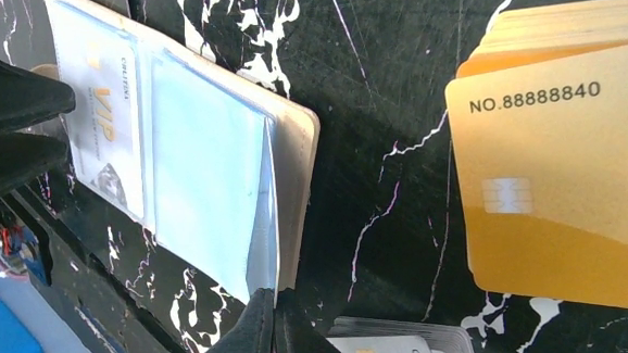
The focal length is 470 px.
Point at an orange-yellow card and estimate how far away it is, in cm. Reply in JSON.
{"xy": [598, 133], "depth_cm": 9.0}
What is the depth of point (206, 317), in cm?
25.7
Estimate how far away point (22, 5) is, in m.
0.249
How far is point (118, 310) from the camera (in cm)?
35.7
